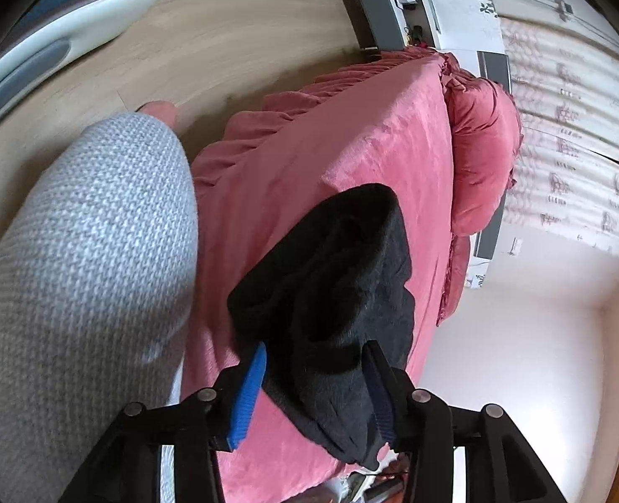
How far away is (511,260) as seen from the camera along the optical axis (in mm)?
1980

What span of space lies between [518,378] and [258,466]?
2.556 metres

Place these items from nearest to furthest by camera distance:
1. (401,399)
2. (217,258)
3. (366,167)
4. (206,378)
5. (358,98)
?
1. (401,399)
2. (206,378)
3. (217,258)
4. (366,167)
5. (358,98)

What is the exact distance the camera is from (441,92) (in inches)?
27.14

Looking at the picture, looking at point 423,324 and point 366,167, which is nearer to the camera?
point 366,167

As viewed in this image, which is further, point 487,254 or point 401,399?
point 487,254

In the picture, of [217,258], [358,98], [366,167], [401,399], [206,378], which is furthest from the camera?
[358,98]

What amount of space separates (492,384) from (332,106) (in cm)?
242.0

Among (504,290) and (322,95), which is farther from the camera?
(504,290)

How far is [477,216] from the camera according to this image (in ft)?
3.560

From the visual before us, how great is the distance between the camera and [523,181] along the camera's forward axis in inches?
54.72

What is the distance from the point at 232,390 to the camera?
0.238 feet

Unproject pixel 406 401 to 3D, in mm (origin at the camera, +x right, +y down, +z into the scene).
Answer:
(31, 47, 68)

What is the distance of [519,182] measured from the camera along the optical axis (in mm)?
1419

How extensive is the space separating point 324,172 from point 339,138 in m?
0.084

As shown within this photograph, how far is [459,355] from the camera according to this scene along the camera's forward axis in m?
1.914

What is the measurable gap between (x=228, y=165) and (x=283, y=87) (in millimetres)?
585

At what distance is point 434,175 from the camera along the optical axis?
53.9 cm

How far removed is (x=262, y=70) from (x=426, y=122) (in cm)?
51.0

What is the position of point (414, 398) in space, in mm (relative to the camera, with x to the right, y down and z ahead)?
(33, 45, 65)

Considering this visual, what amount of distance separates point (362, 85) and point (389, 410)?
0.614m

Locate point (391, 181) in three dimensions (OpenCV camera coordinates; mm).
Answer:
(107, -94, 317)

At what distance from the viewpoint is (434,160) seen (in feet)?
1.778
